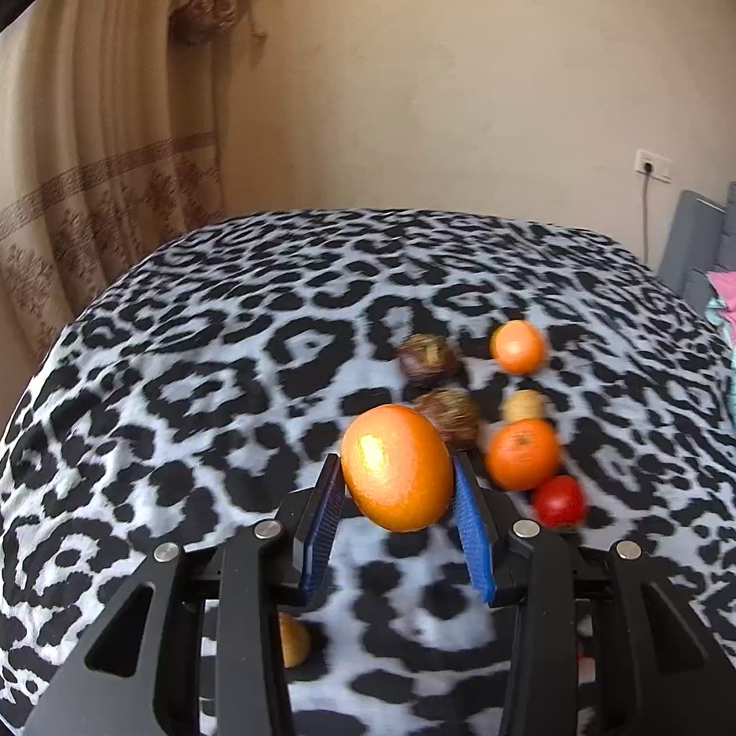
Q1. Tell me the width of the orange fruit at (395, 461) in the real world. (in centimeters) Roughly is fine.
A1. 3 cm, roughly.

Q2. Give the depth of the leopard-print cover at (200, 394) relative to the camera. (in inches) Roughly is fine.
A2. Looks like 8 in.

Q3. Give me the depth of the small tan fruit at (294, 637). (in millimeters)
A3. 102 mm.

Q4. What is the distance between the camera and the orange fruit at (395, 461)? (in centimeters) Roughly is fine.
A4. Close to 10 cm.

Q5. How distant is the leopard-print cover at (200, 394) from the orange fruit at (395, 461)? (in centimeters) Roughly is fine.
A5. About 17 cm apart.

